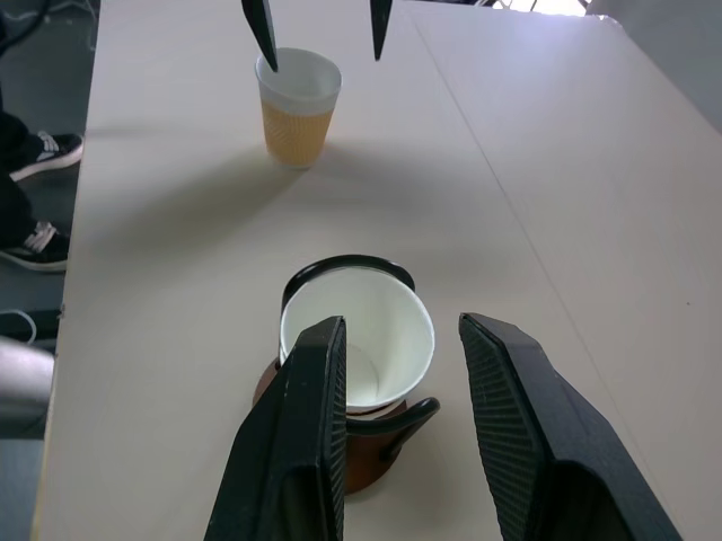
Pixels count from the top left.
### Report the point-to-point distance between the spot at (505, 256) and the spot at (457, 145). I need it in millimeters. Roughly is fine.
144 mm

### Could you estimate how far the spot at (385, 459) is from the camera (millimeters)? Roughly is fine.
262 mm

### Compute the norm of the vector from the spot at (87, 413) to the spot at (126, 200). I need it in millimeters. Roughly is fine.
168 mm

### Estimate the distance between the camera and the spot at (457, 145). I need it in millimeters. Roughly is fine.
473 mm

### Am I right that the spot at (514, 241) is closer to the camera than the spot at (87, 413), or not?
no

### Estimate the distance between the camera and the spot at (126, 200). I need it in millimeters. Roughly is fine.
350 mm

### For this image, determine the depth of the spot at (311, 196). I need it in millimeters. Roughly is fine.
391 mm

